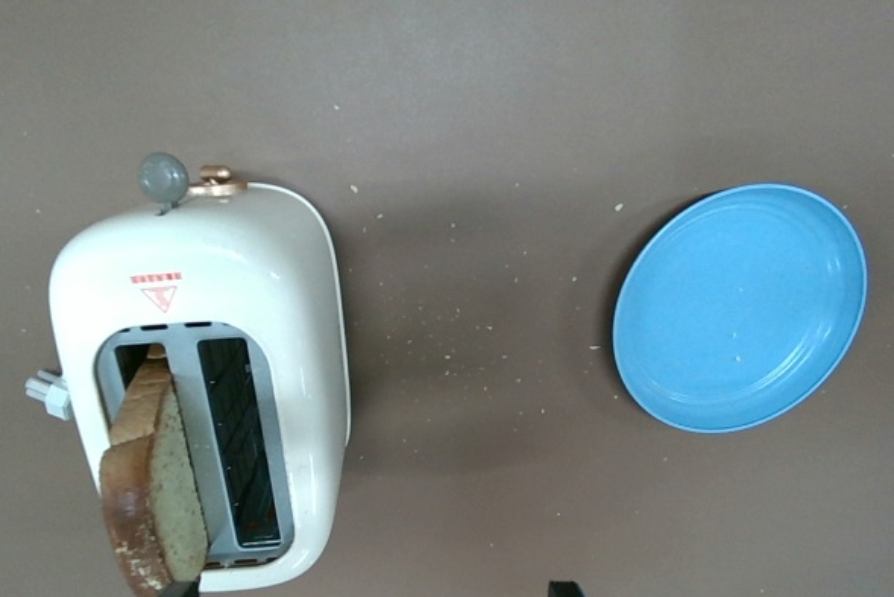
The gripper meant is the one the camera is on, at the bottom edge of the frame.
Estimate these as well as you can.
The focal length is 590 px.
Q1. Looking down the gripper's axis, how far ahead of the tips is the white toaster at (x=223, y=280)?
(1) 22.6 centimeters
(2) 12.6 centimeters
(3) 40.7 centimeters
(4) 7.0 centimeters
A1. (2) 12.6 centimeters

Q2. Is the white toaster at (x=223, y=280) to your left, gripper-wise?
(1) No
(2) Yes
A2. (2) Yes

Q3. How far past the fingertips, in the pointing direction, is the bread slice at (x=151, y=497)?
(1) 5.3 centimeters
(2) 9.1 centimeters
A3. (2) 9.1 centimeters

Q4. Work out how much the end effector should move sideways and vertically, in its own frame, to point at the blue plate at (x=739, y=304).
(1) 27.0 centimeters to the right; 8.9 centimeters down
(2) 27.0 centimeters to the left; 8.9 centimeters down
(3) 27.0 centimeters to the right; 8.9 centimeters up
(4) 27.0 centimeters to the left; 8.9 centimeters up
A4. (3) 27.0 centimeters to the right; 8.9 centimeters up

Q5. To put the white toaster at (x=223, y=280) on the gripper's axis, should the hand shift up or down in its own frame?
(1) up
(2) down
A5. (1) up

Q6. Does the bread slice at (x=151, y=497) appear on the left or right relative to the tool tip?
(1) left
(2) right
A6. (1) left

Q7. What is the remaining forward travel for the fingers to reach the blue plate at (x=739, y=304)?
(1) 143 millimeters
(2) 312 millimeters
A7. (2) 312 millimeters

